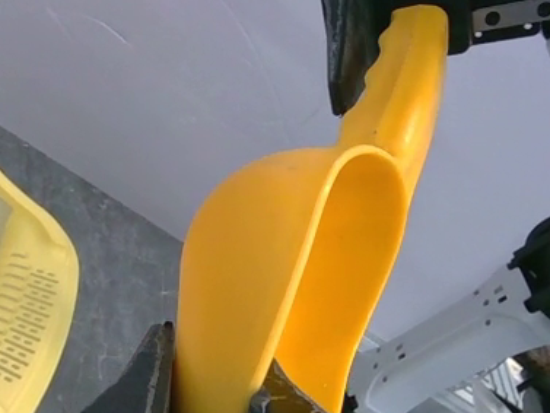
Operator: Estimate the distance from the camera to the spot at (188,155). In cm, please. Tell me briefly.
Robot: About 83.8 cm.
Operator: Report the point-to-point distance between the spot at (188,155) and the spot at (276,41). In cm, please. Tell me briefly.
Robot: My estimate is 18.9 cm.
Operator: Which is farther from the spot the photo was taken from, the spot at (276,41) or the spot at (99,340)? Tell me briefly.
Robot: The more distant is the spot at (276,41).
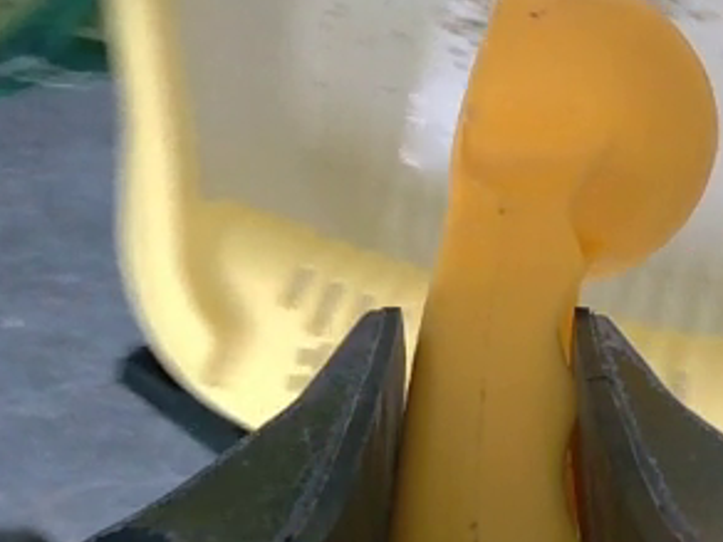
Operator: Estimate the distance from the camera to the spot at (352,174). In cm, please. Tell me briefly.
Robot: About 44.6 cm.
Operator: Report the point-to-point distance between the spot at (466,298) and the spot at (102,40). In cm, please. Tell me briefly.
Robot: My estimate is 25.8 cm.
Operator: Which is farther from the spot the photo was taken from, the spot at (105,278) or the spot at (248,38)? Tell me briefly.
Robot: The more distant is the spot at (105,278).
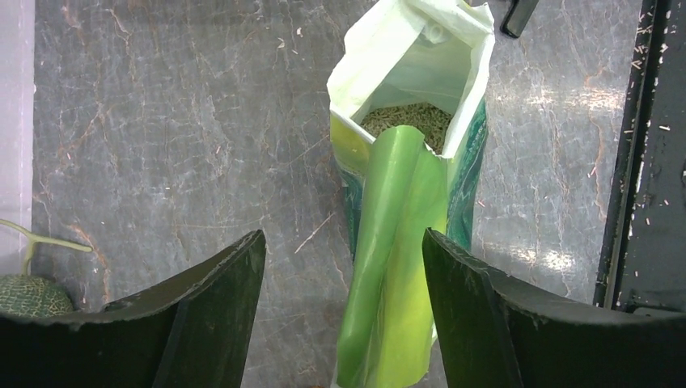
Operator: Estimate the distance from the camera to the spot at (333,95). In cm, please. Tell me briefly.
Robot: About 16.8 cm.
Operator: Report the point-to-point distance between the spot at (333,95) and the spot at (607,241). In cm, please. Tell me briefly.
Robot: My estimate is 36.1 cm.
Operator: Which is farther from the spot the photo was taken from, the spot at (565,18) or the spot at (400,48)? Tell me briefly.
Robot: The more distant is the spot at (565,18).
